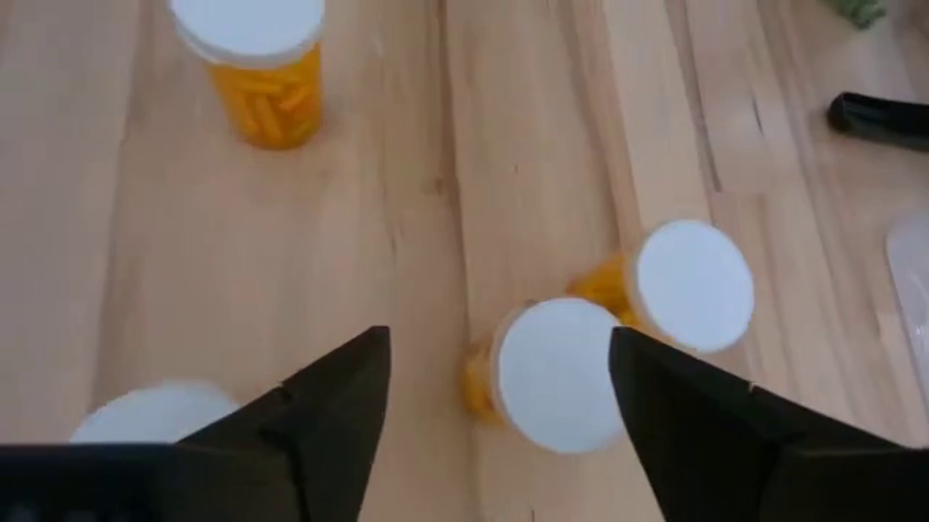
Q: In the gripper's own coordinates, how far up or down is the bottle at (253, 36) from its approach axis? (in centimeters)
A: up: 7.1 centimeters
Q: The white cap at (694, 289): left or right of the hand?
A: right
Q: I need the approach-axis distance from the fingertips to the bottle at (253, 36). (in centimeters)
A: about 6.3 centimeters
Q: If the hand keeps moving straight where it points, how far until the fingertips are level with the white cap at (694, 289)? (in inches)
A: about 1.9 inches
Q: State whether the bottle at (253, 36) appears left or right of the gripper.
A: left
